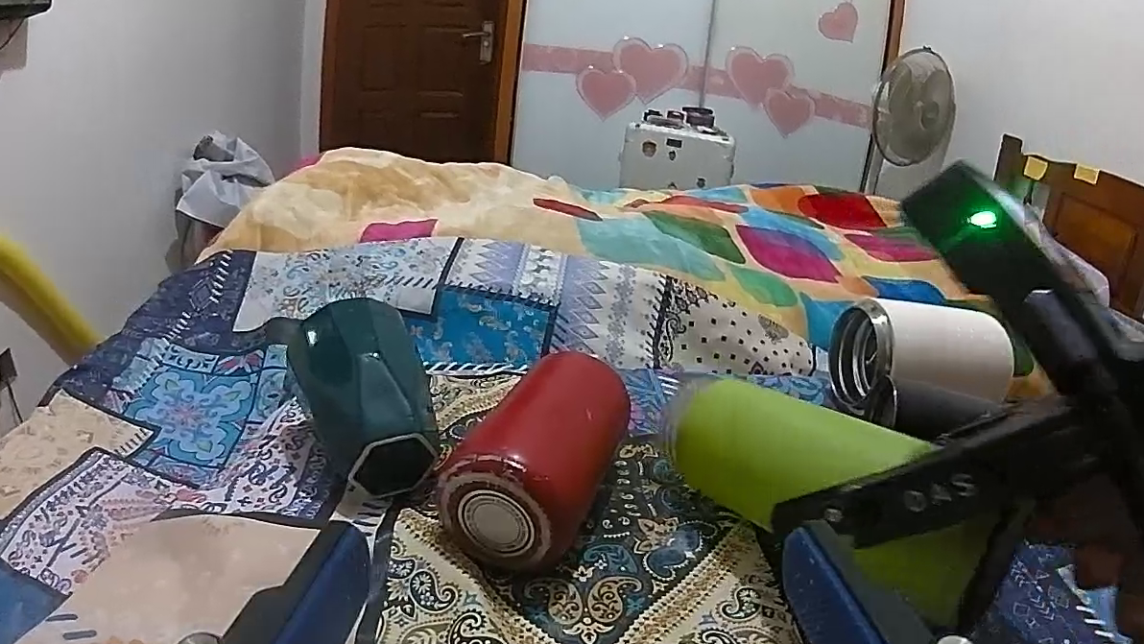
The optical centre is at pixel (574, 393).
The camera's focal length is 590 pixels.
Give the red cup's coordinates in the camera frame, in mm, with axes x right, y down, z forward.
[-21, 41, 213]
